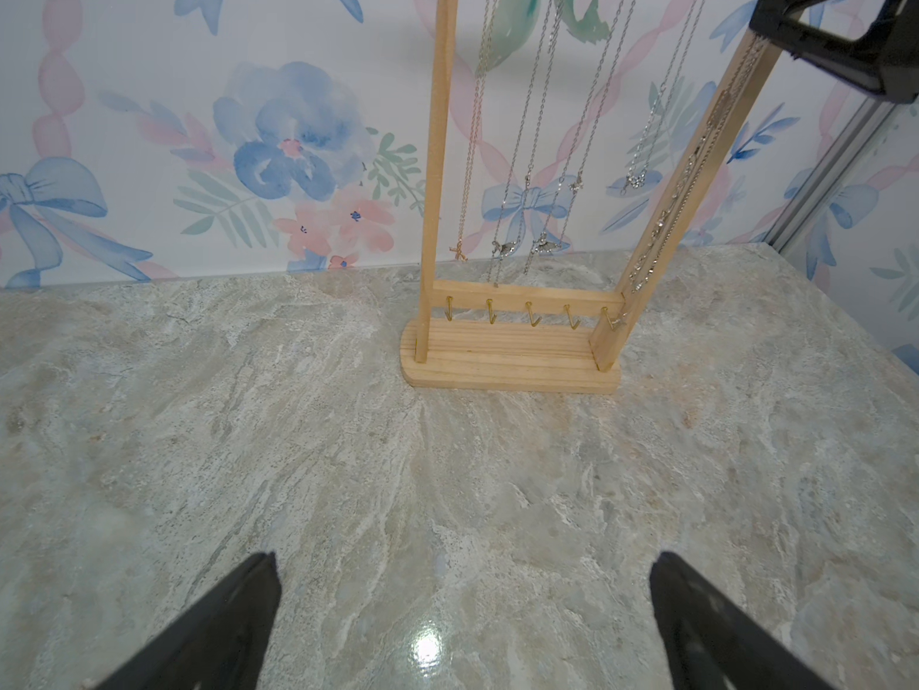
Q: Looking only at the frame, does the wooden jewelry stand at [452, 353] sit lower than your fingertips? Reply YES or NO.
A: NO
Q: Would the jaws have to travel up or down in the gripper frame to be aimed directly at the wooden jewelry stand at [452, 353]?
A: down
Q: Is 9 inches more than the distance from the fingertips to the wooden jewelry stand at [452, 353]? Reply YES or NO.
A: NO
